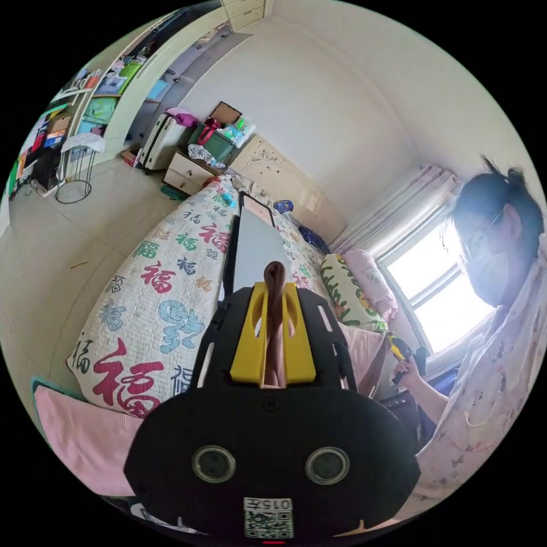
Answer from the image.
Is the point at (x=366, y=319) or is the point at (x=402, y=299) the farther one from the camera? The point at (x=402, y=299).
Quick one: depth of the point at (x=329, y=173)? 215 cm.
Ranking the point at (x=186, y=296) and the point at (x=251, y=216) by distance from the camera, which comes out farther? The point at (x=251, y=216).
If I'm looking through this camera, how far away is the point at (x=156, y=272)? 49 cm.
How much is the distance from the point at (x=402, y=299) to the point at (x=329, y=173)? 215 cm.
Estimate the distance from the camera to the point at (x=233, y=190). 158 cm.
